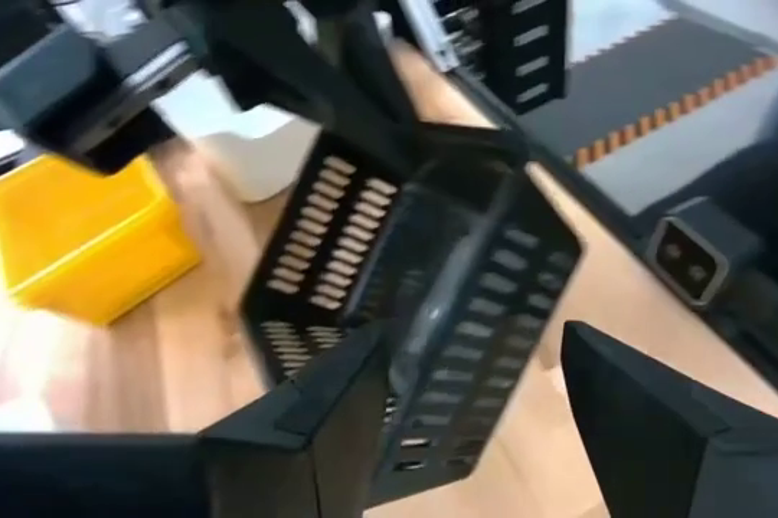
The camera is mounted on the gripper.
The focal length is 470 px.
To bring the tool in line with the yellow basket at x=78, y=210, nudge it left.
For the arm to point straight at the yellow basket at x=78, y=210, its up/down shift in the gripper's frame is 3.4cm down.
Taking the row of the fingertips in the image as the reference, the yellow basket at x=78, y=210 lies above it.
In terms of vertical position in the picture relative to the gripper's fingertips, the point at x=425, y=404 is further down.
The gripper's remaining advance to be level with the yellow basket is 28.0cm.
